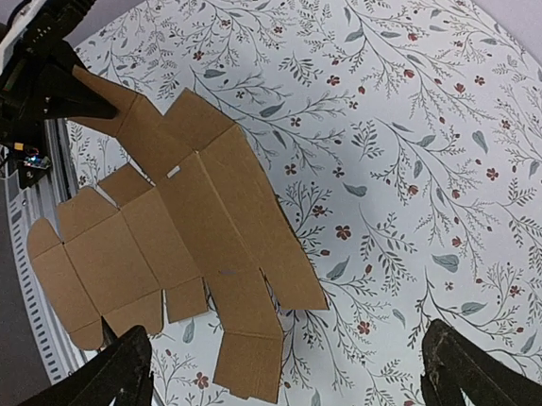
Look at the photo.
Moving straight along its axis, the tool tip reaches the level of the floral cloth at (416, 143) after 11.2 in.
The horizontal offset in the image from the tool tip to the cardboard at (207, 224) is 2.6 in left.
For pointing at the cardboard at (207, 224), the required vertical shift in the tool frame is down.
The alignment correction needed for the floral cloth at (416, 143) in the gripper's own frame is 6.3 in right and 1.0 in down.
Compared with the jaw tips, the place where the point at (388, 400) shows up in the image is lower.
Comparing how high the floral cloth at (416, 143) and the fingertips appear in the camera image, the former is higher.
